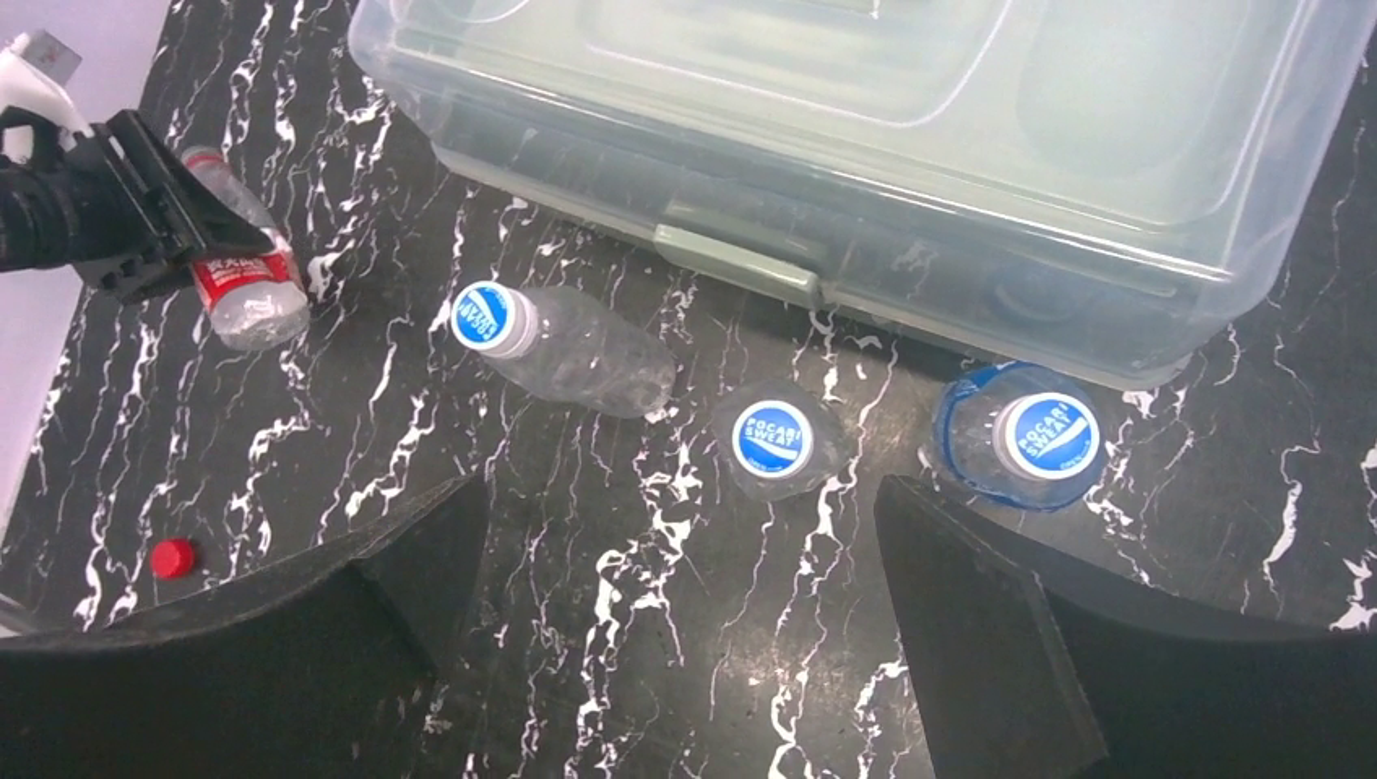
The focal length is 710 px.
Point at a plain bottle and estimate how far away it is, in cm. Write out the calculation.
Location: (585, 361)
Opposite edges: (534, 393), (593, 299)
Apparent span = √((593 - 534)² + (393 - 299)²) = 111 px
Real span ≈ 5.5 cm
Depth = focal length · real span / apparent span = 710 · 5.5 / 111 = 35.2 cm
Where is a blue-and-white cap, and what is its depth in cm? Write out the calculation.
Location: (772, 434)
Opposite edges: (731, 438), (812, 438)
Apparent span = 812 - 731 = 81 px
Real span ≈ 3.0 cm
Depth = focal length · real span / apparent span = 710 · 3.0 / 81 = 26.3 cm
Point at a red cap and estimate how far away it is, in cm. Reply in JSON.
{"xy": [174, 552], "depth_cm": 57.5}
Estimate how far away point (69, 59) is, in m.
0.446
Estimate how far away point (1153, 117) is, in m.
0.245
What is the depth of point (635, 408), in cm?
45.9
